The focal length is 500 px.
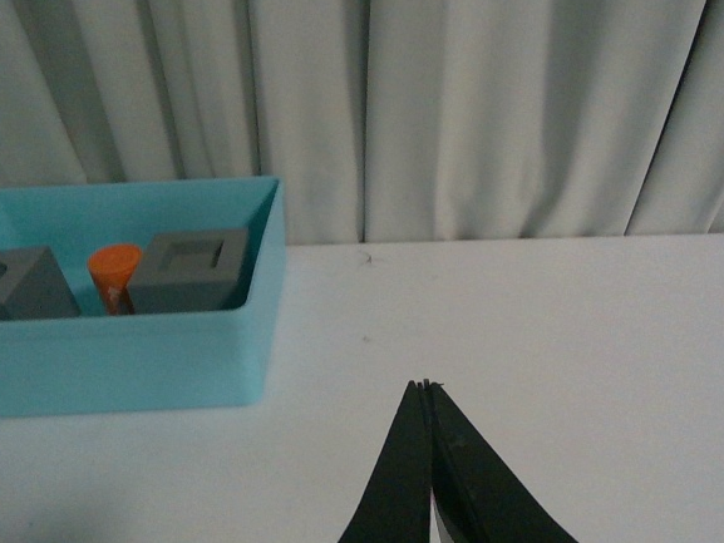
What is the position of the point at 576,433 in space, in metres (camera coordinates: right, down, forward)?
(0.165, 0.125, 0.380)

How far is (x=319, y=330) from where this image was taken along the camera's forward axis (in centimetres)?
48.7

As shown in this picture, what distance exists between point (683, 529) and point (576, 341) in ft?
0.600

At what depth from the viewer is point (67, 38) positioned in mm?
489

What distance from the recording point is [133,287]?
404 mm

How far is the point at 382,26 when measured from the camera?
46.5 centimetres

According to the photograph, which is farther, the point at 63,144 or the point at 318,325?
the point at 63,144

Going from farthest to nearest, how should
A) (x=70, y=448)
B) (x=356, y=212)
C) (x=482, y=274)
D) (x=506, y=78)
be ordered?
(x=356, y=212)
(x=482, y=274)
(x=506, y=78)
(x=70, y=448)

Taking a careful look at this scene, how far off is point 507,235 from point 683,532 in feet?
1.257

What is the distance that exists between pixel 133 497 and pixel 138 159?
352mm

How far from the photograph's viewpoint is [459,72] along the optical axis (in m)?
0.498

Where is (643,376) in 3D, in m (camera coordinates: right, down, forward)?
(0.244, 0.092, 0.429)

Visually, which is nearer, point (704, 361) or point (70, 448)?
point (70, 448)

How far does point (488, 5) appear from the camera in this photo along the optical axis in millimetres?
468

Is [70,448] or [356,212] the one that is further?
[356,212]

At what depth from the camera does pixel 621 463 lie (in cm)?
35.6

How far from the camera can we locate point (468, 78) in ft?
1.665

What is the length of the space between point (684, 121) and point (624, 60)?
0.335ft

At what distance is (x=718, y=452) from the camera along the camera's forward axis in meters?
0.362

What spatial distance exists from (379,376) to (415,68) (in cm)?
29.7

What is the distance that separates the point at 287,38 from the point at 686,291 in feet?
1.588

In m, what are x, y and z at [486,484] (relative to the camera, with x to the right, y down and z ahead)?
(0.018, 0.030, 0.070)

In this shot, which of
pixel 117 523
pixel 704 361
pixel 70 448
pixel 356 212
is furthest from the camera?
pixel 356 212
